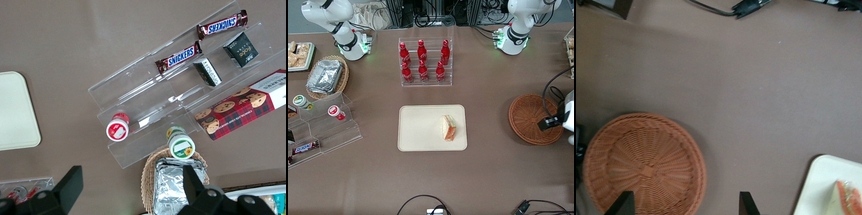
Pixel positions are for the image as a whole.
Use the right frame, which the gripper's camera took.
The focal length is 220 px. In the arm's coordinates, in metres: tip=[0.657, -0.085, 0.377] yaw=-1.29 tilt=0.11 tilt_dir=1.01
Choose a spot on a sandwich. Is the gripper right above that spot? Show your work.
Sandwich: pixel (847, 211)
Spot straight below the gripper: (709, 135)
Gap right in the image: about 0.292 m
Gap up in the image: about -0.153 m
Image right, in the arm's axes = (cos(yaw), sin(yaw)) = (cos(-1.29), sin(-1.29)) = (0.277, -0.961)
Image up, in the arm's axes = (-sin(yaw), cos(yaw)) = (0.961, 0.277)
Move = gap right * image right + gap up * image up = 0.292 * (0.277, -0.961) + (-0.153) * (0.961, 0.277) = (-0.066, -0.323) m
New position = tip + move = (0.657, -0.085) + (-0.066, -0.323) = (0.591, -0.408) m
Length of the move = sqrt((-0.066)^2 + (-0.323)^2) = 0.330 m
Lined up (within 0.02 m)? 0.330 >= 0.02, so no
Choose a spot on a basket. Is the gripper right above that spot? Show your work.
Basket: pixel (644, 169)
Spot straight below the gripper: (709, 135)
Gap right in the image: about -0.162 m
Gap up in the image: about -0.081 m
Image right, in the arm's axes = (cos(yaw), sin(yaw)) = (cos(-1.29), sin(-1.29)) = (0.277, -0.961)
Image up, in the arm's axes = (-sin(yaw), cos(yaw)) = (0.961, 0.277)
Move = gap right * image right + gap up * image up = -0.162 * (0.277, -0.961) + (-0.081) * (0.961, 0.277) = (-0.123, 0.133) m
New position = tip + move = (0.657, -0.085) + (-0.123, 0.133) = (0.534, 0.048) m
Length of the move = sqrt((-0.123)^2 + 0.133^2) = 0.181 m
Lined up (within 0.02 m)? 0.181 >= 0.02, so no
